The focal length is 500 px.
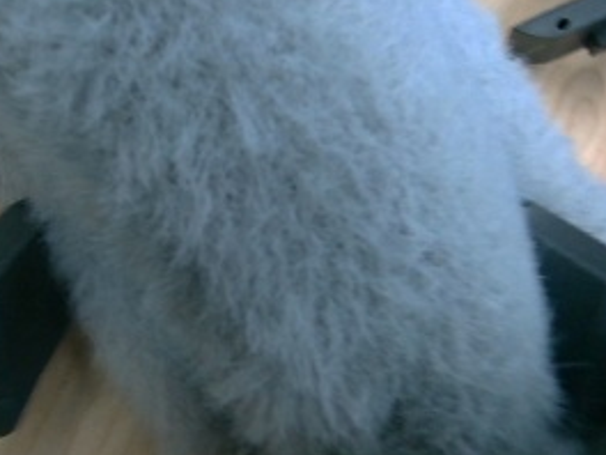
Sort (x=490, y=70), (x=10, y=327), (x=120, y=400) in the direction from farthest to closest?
(x=490, y=70) → (x=120, y=400) → (x=10, y=327)

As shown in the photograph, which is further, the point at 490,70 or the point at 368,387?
the point at 490,70

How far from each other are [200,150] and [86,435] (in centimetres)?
6.3

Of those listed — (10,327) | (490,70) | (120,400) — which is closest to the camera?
(10,327)

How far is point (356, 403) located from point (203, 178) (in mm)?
37

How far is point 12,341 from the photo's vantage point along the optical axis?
0.208 feet

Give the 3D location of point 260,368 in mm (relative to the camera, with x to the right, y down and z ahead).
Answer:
(-6, 19, 68)

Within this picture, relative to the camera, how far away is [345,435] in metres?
0.070

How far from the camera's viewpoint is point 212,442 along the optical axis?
0.254 ft

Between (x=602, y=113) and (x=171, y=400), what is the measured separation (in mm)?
171

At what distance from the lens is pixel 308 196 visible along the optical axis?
0.066m

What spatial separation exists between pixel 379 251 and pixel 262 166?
0.064ft

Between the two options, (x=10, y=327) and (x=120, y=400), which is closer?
(x=10, y=327)

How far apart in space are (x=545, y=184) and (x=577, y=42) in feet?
0.145

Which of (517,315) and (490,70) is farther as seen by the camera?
(490,70)

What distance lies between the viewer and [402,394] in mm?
70

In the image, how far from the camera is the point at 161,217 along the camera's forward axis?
0.065 meters

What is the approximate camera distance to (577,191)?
0.145 m

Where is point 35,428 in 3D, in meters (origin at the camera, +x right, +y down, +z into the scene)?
(-0.050, 0.038, 0.087)

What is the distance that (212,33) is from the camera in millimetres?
63

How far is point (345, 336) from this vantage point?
68 mm

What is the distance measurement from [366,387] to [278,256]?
0.070 ft

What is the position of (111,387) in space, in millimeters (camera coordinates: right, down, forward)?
(-38, 32, 95)
